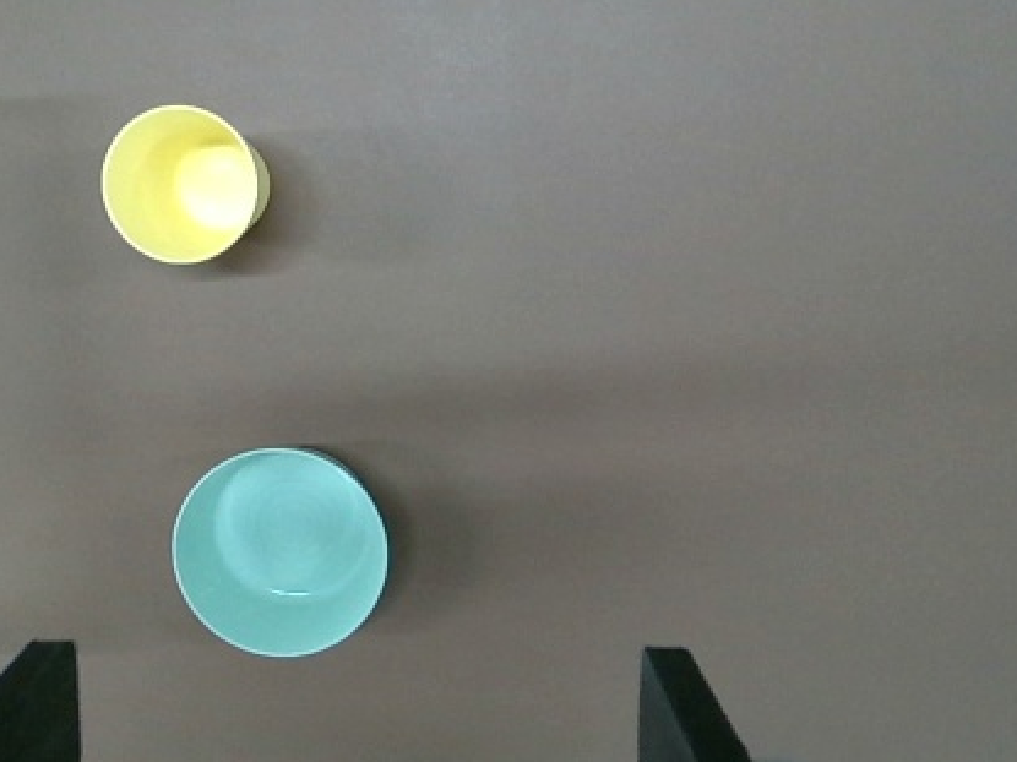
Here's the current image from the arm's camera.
**Was the camera aimed too far right to have the bowl at (273,552) centred?**
yes

**To hold on to the cup for as long as possible while panning, which way should the camera go, left or right?**
left

